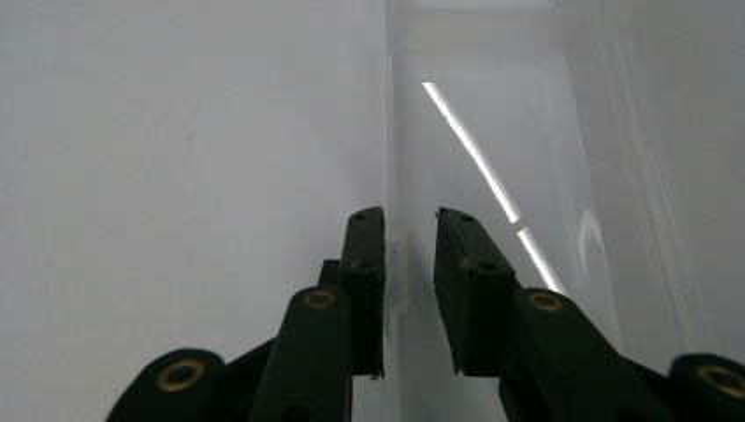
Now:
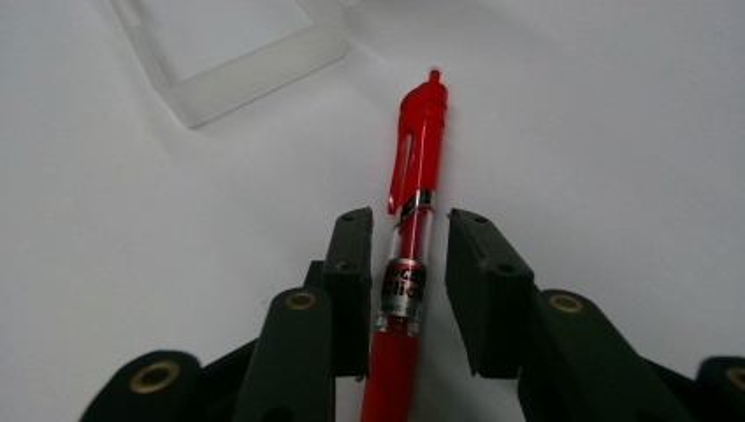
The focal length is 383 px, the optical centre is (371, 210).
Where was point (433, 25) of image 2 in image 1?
out of view
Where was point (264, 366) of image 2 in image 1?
on the gripper
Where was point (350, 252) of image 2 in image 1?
on the gripper
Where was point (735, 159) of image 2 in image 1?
out of view
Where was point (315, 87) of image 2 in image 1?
out of view
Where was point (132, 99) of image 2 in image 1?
out of view
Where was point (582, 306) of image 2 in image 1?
on the gripper
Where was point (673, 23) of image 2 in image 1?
out of view
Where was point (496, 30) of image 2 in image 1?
out of view
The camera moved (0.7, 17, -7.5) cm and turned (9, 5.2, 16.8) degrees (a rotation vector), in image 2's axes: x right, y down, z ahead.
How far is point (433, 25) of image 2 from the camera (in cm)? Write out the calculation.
Same point in image 1: out of view, so can't triangulate
Estimated depth: about 16.3 cm
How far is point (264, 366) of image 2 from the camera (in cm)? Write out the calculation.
Same point in image 1: it moves with the camera, so can't triangulate
Estimated depth: about 5.2 cm
